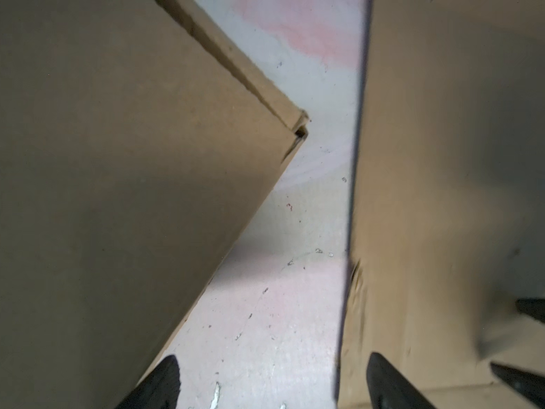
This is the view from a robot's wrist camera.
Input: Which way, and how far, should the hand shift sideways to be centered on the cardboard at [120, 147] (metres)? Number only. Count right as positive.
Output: -0.079
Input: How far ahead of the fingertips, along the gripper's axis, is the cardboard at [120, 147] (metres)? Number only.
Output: 0.071
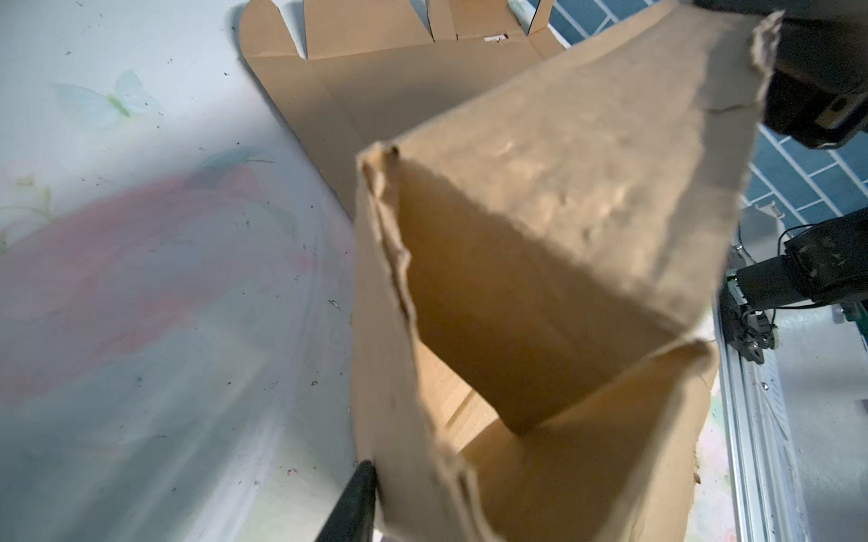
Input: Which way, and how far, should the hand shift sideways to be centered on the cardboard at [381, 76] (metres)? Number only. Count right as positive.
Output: -0.034
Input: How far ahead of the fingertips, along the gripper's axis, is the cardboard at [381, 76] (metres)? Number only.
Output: 0.280
